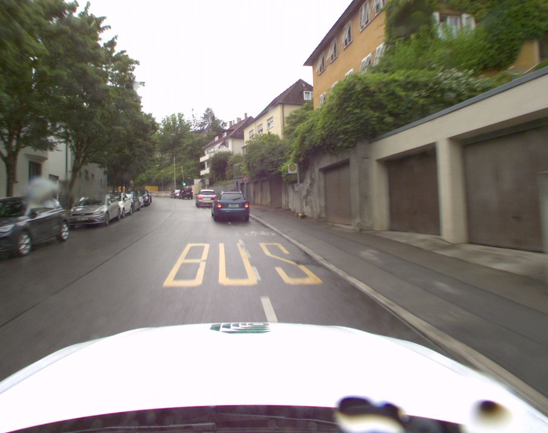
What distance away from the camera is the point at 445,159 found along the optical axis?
8528 mm

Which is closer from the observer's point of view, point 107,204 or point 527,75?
point 527,75

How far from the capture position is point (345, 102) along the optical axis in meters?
11.8

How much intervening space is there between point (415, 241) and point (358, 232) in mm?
2726

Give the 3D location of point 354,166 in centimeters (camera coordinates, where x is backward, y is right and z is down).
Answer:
(-1215, 258, -165)

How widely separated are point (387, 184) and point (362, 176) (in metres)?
0.83

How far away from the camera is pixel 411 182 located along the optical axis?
34.0ft

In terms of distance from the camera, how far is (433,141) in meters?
8.87

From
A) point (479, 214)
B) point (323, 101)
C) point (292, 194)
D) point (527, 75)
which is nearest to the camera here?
point (527, 75)

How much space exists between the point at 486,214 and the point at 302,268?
157 inches

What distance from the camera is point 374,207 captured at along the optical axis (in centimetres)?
1193

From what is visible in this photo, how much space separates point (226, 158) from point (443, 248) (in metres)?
45.5

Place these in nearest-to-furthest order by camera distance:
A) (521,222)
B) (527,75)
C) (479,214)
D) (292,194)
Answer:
(527,75) < (521,222) < (479,214) < (292,194)

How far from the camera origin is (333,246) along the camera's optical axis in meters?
9.30

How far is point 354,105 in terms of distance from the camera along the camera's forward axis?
1158 centimetres

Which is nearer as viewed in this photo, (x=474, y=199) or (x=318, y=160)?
(x=474, y=199)

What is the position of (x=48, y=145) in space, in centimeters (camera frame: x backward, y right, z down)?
(-1539, -1045, -323)

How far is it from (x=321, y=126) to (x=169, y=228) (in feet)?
22.5

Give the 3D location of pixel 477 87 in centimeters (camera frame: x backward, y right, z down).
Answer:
(-1188, 637, -408)

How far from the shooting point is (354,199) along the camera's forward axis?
40.6 ft

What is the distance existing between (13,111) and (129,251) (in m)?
7.59

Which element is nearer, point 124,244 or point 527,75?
point 527,75

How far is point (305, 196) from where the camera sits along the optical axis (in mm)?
17932
